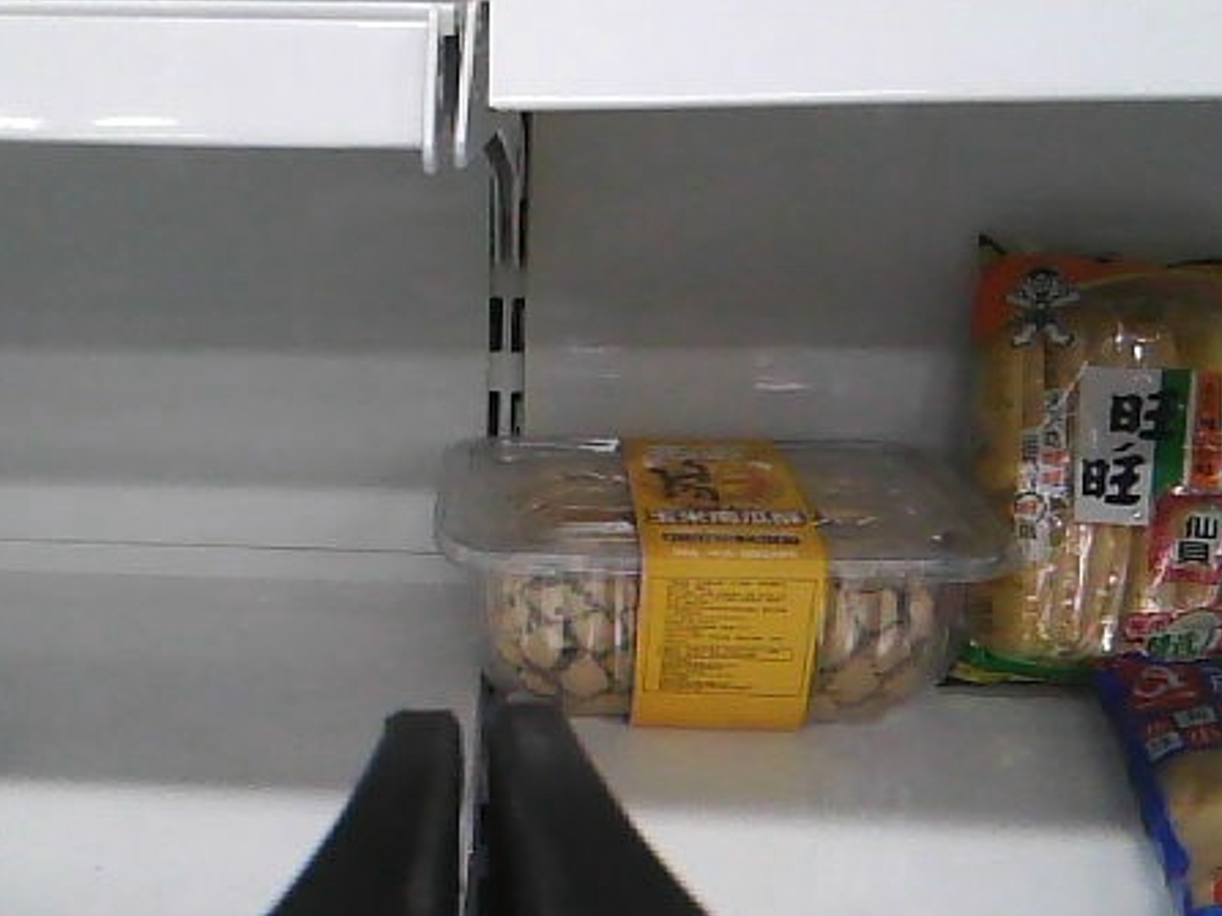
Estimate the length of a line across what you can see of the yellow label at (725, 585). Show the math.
Physical span ≈ 7.3 cm
Opposite edges: (641, 585), (829, 585)
Span in pixels = 829 - 641 = 188 px
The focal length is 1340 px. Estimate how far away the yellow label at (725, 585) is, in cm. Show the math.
Distance from the camera = focal length * physical span / span in pixels = 1340 * 7.3 / 188 = 52.0 cm
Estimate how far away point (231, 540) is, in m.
0.723
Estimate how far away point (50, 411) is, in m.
0.708
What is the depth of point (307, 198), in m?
0.663
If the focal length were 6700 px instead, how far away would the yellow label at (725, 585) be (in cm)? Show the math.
Distance from the camera = focal length * physical span / span in pixels = 6700 * 7.3 / 188 = 260.2 cm
